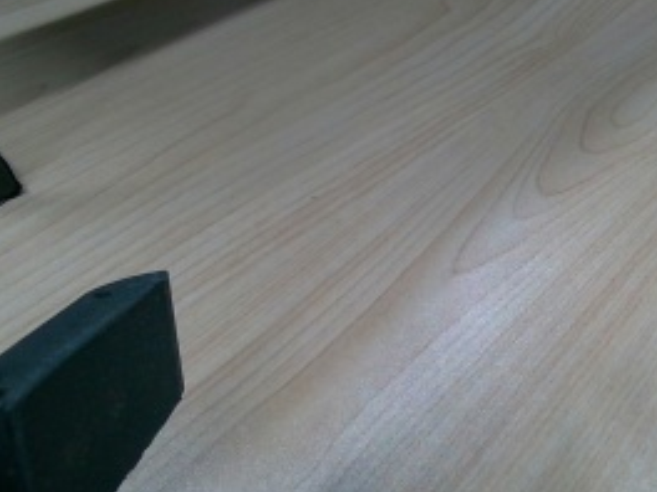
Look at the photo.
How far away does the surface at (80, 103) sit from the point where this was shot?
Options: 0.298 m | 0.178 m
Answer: 0.178 m
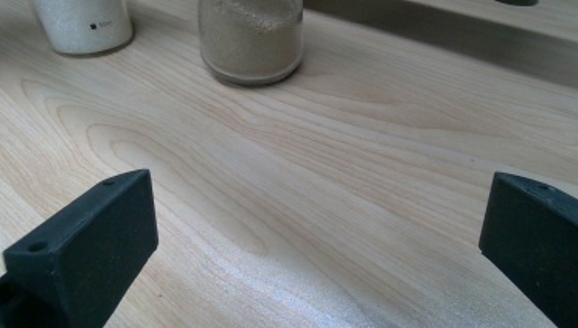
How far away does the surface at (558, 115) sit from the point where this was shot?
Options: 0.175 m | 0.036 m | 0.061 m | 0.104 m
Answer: 0.175 m
